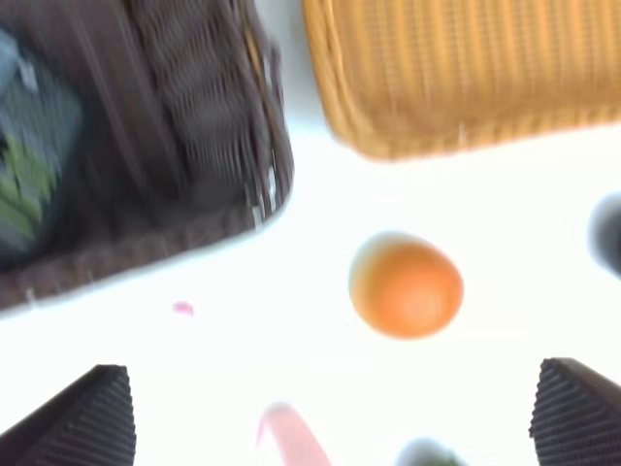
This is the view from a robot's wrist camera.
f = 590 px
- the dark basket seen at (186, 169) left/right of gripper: left
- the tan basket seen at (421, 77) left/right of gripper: right
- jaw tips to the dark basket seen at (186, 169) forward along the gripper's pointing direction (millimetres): 206
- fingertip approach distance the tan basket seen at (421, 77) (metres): 0.264
